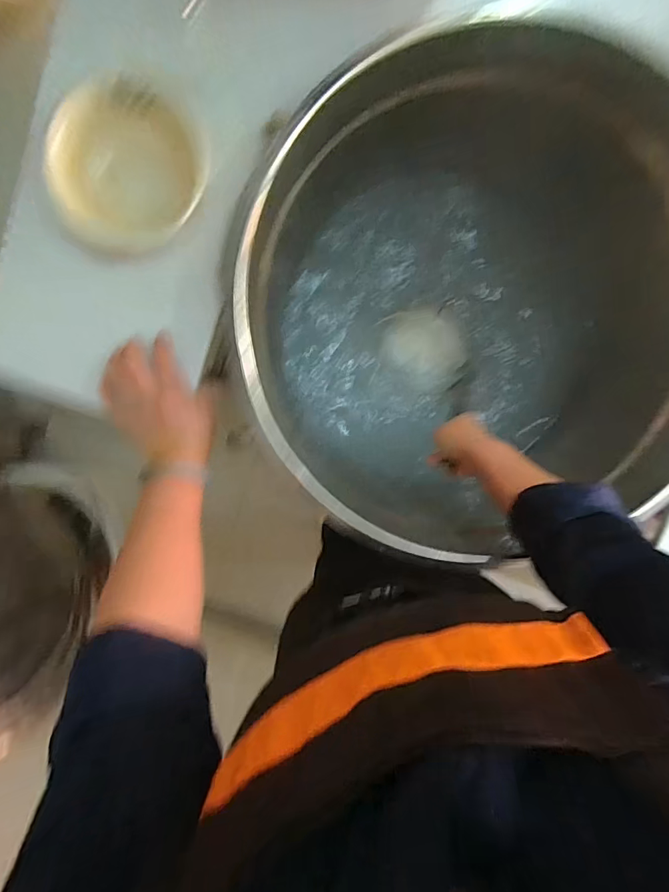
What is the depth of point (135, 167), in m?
0.408
